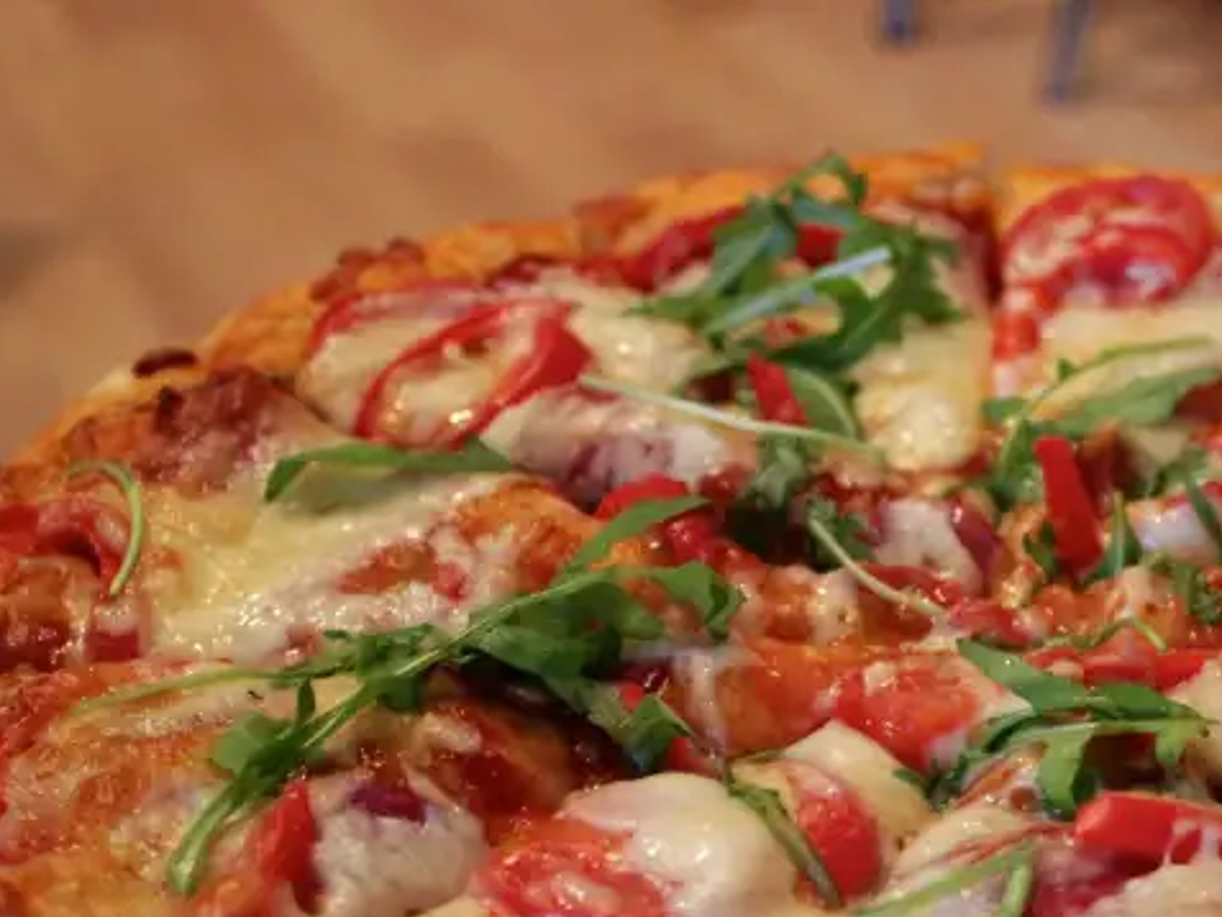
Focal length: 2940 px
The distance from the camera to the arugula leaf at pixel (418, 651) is 0.437 m.
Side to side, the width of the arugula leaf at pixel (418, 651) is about 0.033 m.
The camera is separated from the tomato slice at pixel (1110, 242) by 0.563 m.
